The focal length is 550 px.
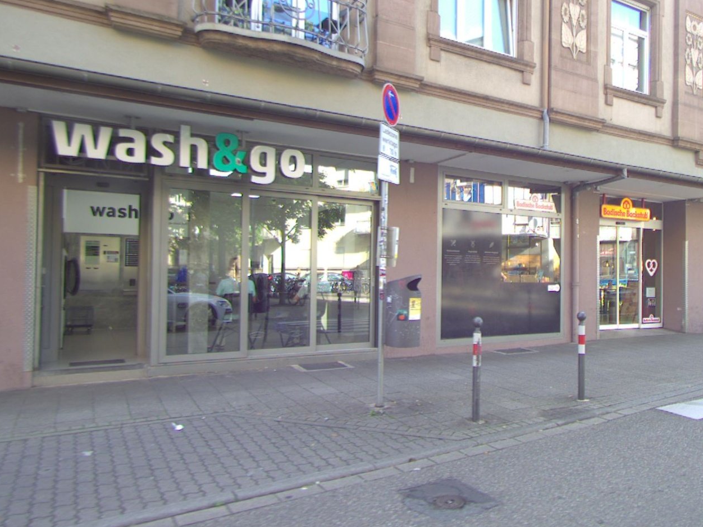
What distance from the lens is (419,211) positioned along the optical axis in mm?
8717

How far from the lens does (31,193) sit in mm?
6625

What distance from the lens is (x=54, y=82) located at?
228 inches

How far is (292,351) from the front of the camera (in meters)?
7.87

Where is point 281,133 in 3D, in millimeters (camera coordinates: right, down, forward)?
(-896, -1643, 7429)

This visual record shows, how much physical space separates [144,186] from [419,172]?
400 cm

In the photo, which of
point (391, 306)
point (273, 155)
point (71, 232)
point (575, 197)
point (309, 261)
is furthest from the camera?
point (71, 232)

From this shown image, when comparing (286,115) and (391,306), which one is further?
(286,115)

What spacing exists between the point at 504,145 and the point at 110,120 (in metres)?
5.27

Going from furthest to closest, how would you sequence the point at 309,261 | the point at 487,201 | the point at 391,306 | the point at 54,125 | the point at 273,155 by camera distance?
the point at 487,201, the point at 309,261, the point at 273,155, the point at 54,125, the point at 391,306

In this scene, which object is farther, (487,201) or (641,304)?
(641,304)

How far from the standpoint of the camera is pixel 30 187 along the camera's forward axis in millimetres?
6651

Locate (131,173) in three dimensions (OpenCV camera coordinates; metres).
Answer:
(-2.63, -1.05, 7.05)

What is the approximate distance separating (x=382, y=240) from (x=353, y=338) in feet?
9.61

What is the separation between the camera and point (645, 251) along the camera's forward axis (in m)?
14.9

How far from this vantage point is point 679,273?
38.8 ft

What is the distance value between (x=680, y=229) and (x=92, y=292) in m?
12.5

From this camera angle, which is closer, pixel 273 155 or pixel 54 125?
pixel 54 125

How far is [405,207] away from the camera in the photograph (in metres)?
8.63

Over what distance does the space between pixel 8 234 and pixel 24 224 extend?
18 centimetres

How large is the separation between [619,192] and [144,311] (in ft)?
32.0

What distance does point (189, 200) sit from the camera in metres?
7.60

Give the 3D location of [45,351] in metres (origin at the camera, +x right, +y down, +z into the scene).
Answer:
(-3.73, 1.05, 7.32)
